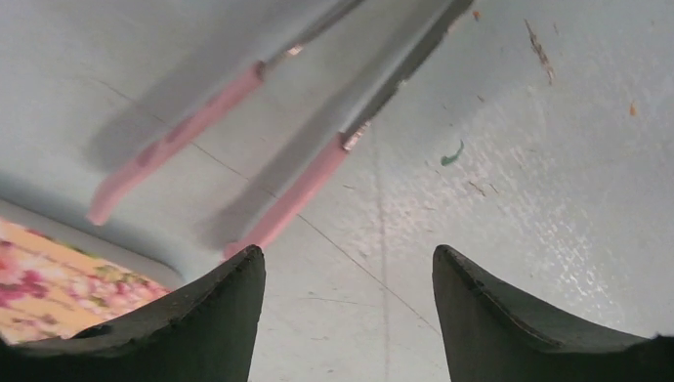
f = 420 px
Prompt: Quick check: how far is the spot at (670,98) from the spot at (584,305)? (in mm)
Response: 105 millimetres

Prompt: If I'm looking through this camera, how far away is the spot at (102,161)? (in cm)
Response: 18.6 centimetres

